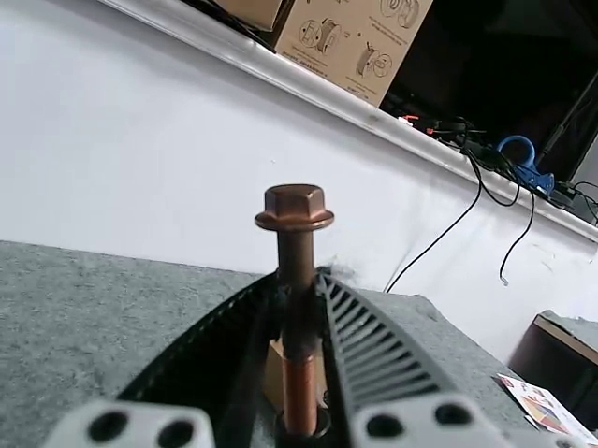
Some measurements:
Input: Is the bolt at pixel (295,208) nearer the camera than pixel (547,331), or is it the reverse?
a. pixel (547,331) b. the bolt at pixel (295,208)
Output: b
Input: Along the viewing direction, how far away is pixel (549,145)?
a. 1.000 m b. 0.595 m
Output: a
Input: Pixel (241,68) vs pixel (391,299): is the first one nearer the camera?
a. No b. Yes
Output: b
